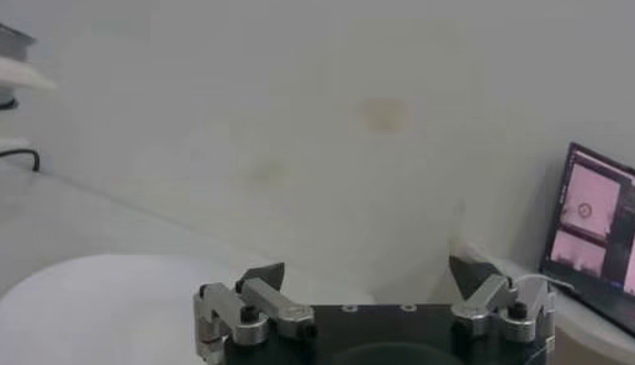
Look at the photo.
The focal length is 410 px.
Operator: How far from the camera would you say pixel (386, 197) is?
a. 30.4cm
b. 19.4cm
c. 74.9cm
d. 47.7cm
Robot: c
Operator: How far back from the lens is pixel (133, 322)?
a. 61.7cm
b. 41.1cm
Robot: b
Operator: Looking at this photo, what's the depth of pixel (604, 0)?
a. 71.3cm
b. 130.9cm
Robot: a
Operator: What's the depth of pixel (62, 289) in this frame?
a. 39.9cm
b. 18.0cm
c. 26.8cm
Robot: a
Operator: Does pixel (56, 315) fall at a range of less than 70cm from the camera?
a. No
b. Yes
Robot: b
